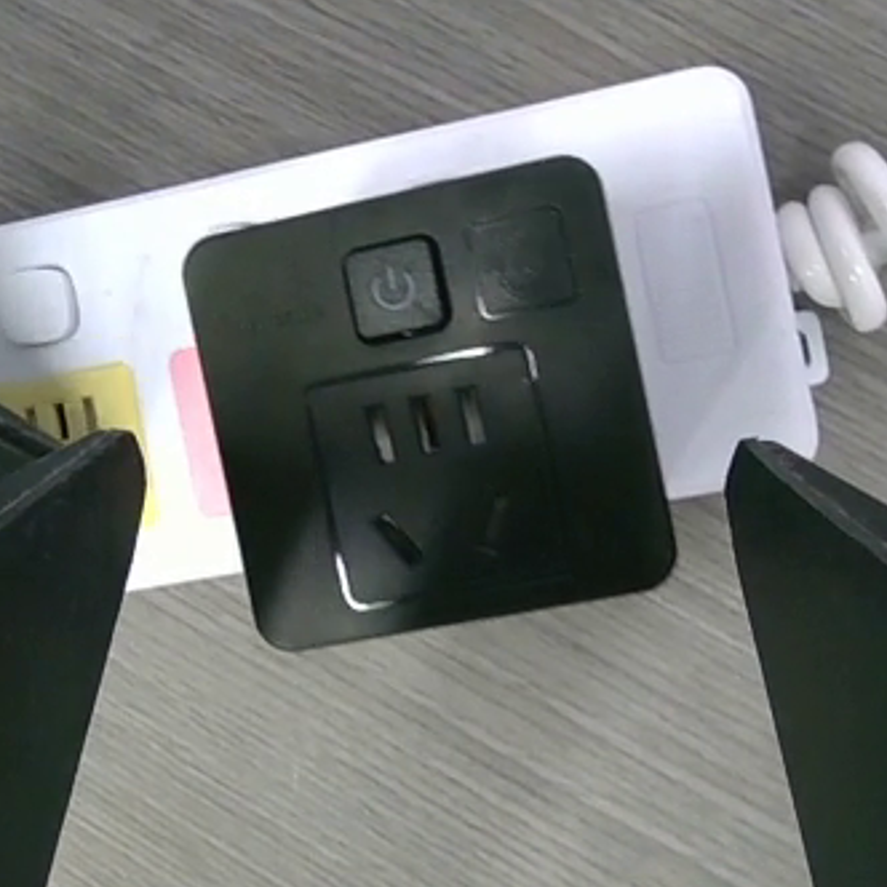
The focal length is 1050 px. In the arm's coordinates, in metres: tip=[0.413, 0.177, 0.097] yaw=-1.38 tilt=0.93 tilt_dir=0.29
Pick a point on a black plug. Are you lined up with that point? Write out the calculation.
Black plug: at (423, 399)
Going straight down, the gripper lands at: (428, 464)
Gap right in the image ≈ 0.001 m
Gap up in the image ≈ 0.009 m
Image right, in the arm's axes = (cos(yaw), sin(yaw)) = (cos(-1.38), sin(-1.38)) = (0.190, -0.982)
Image up, in the arm's axes = (-sin(yaw), cos(yaw)) = (0.982, 0.190)
Move = gap right × image right + gap up × image up = 0.001 × (0.190, -0.982) + 0.009 × (0.982, 0.190) = (0.009, 0.001) m
New position = tip + move = (0.413, 0.177) + (0.009, 0.001) = (0.422, 0.178) m
Distance to move = √(0.009² + 0.001²) = 0.009 m
Lined up (within 0.02 m)? 0.009 < 0.02, so yes
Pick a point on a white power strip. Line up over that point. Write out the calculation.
White power strip: at (658, 153)
Going straight down, the gripper lands at: (428, 464)
Gap right in the image ≈ 0.036 m
Gap up in the image ≈ 0.054 m
Image right, in the arm's axes = (cos(yaw), sin(yaw)) = (cos(-1.38), sin(-1.38)) = (0.190, -0.982)
Image up, in the arm's axes = (-sin(yaw), cos(yaw)) = (0.982, 0.190)
Move = gap right × image right + gap up × image up = 0.036 × (0.190, -0.982) + 0.054 × (0.982, 0.190) = (0.060, -0.025) m
New position = tip + move = (0.413, 0.177) + (0.060, -0.025) = (0.473, 0.152) m
Distance to move = √(0.060² + (-0.025)²) = 0.065 m
Lined up already (within 0.02 m)? 0.065 ≥ 0.02, so no
